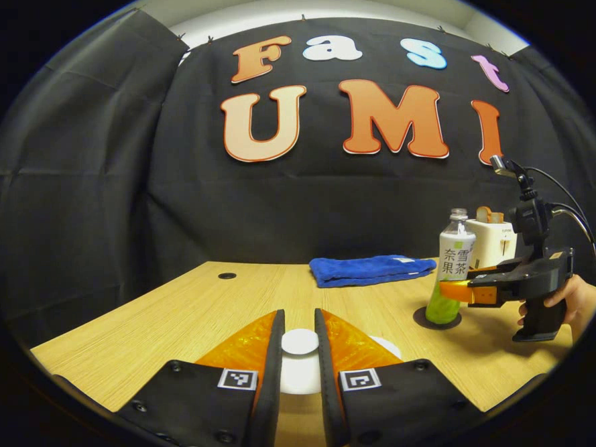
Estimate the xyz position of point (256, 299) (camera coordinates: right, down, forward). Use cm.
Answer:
(-10.5, 21.6, 51.0)

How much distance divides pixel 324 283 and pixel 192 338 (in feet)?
1.291

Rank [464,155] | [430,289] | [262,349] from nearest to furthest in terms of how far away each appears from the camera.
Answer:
1. [262,349]
2. [430,289]
3. [464,155]

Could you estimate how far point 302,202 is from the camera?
0.758 metres

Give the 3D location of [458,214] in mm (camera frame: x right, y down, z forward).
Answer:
(264, -17, 288)

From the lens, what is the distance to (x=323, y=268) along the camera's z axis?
64.2cm

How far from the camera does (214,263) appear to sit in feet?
2.644

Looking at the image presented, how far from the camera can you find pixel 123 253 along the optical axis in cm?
54.8

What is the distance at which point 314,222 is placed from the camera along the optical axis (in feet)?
2.511

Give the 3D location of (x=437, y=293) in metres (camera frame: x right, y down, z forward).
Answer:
(0.249, 0.144, 0.312)

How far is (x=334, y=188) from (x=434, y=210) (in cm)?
38.7

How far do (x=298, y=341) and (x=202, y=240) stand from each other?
83.6 centimetres

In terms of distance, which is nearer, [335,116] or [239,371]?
[239,371]

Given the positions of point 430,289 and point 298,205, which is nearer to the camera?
point 430,289

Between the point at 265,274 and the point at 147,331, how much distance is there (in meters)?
0.463

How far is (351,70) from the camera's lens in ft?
2.120

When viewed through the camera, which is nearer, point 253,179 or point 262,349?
point 262,349

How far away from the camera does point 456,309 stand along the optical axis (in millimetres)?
291

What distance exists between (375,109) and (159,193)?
0.912m

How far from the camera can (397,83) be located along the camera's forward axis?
0.614 meters

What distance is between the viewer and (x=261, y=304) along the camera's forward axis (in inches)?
18.82

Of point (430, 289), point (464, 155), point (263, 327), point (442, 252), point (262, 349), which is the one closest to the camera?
point (262, 349)

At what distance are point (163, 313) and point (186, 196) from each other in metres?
0.573
